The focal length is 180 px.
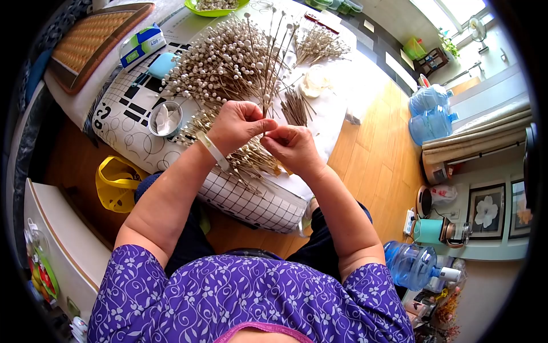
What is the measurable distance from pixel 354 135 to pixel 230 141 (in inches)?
35.37

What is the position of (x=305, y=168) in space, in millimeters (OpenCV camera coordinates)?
(56, 0, 276)

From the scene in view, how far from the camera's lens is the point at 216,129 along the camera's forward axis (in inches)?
9.57

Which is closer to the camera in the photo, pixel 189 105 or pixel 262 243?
pixel 189 105

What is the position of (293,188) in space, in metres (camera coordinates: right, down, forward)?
(0.051, 0.043, 0.393)

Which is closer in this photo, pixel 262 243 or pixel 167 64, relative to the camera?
pixel 167 64

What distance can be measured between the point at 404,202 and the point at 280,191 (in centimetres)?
114.8

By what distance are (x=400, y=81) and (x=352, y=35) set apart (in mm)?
1208

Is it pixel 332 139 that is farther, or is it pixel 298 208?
pixel 332 139

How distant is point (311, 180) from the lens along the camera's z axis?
0.285 metres

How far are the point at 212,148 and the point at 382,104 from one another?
1323 mm

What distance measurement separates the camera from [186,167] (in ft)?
0.759

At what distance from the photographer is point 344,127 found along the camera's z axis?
3.026ft

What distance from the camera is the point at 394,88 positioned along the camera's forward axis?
115.0 cm

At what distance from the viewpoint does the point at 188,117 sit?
35.6cm

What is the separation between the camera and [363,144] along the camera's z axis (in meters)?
0.952

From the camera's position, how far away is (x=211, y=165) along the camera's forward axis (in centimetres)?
26.6

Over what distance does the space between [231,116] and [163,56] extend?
34.6 cm

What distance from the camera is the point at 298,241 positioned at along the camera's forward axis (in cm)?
78.2

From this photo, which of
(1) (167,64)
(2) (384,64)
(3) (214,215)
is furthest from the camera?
(2) (384,64)

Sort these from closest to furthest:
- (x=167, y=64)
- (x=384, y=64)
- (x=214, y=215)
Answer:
1. (x=167, y=64)
2. (x=214, y=215)
3. (x=384, y=64)

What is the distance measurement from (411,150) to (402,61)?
1.329 metres

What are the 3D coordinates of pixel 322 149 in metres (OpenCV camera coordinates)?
(0.131, -0.049, 0.430)
